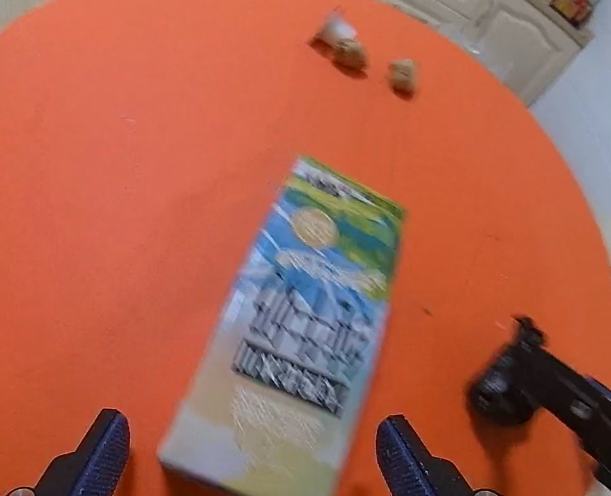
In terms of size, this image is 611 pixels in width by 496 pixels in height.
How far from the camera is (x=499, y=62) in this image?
1.289 meters

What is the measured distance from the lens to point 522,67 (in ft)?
4.233

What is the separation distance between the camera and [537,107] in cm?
135.6

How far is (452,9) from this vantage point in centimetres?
123.4
